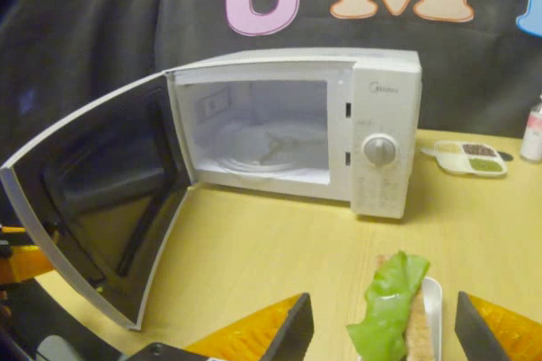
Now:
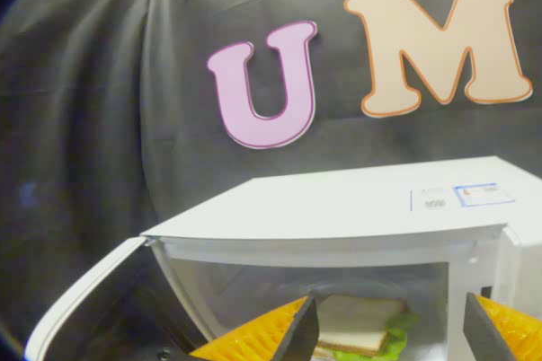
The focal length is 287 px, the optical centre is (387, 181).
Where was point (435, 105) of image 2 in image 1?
[388, 15]
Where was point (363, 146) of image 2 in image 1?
[329, 39]
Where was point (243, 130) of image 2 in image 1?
[240, 22]
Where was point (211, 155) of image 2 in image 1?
[212, 41]
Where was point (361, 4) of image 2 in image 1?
out of view
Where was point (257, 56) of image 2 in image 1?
out of view
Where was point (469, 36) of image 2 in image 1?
out of view
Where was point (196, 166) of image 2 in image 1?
[198, 52]
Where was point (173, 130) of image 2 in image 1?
[184, 25]
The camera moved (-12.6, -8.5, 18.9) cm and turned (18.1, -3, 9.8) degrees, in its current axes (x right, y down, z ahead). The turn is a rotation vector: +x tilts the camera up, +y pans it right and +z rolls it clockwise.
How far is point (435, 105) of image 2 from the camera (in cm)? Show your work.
In image 1: (388, 15)
Lens distortion: too large to triangulate
Depth by eye: about 56.3 cm
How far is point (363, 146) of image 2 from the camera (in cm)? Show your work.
In image 1: (329, 39)
Lens distortion: too large to triangulate
Depth by eye: about 60.3 cm
